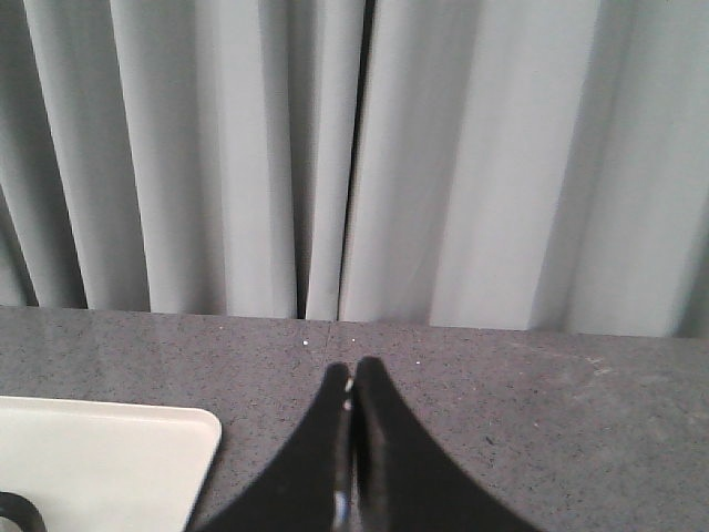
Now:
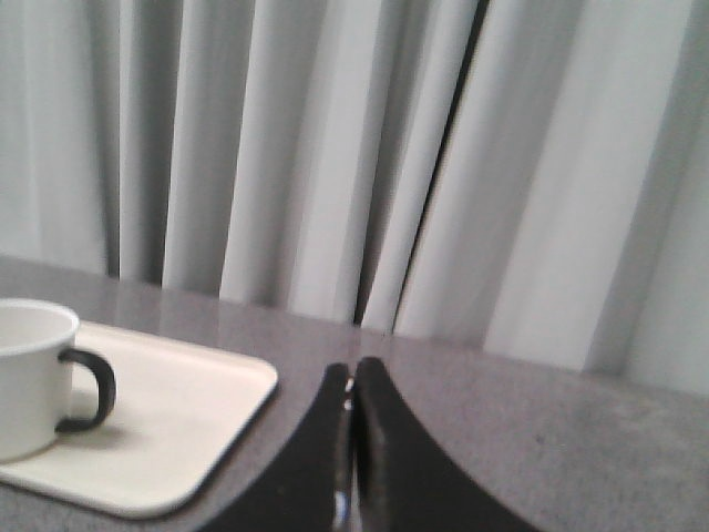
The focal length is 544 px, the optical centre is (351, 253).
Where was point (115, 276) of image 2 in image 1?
[34, 305]
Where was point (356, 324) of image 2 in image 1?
[300, 318]
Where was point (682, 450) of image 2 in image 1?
[624, 417]
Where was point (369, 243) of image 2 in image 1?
[299, 236]
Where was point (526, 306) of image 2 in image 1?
[467, 275]
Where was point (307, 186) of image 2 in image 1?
[221, 186]
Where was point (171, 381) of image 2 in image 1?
[108, 455]
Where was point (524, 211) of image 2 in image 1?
[455, 180]
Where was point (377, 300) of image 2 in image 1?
[317, 294]
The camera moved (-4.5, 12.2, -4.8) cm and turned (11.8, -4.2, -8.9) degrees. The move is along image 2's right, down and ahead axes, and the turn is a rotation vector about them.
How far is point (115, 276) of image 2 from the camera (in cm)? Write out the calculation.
In image 1: (34, 305)
Lens distortion: small
With the camera's turn undone = (34, 305) rotated by (-11.8, 4.2, 8.9) degrees = (64, 370)
Disparity in y = 370 - 276 = 94 px
Pixels from centre = 370 - 253 = 117 px
Depth = (focal length * move down - pixels from centre * move ahead) / disparity = (544 * 12.2 - 117 * (-4.8)) / 94 = (6636.8 - (-561.6)) / 94 = 7198.4 / 94 = 76.6 cm
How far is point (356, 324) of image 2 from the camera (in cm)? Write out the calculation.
In image 1: (300, 318)
Lens distortion: small
With the camera's turn undone = (300, 318) rotated by (-11.8, 4.2, 8.9) degrees = (320, 429)
Disparity in y = 429 - 324 = 105 px
Pixels from centre = 429 - 253 = 176 px
Depth = (focal length * move down - pixels from centre * move ahead) / disparity = (544 * 12.2 - 176 * (-4.8)) / 105 = (6636.8 - (-844.8)) / 105 = 7481.6 / 105 = 71.3 cm
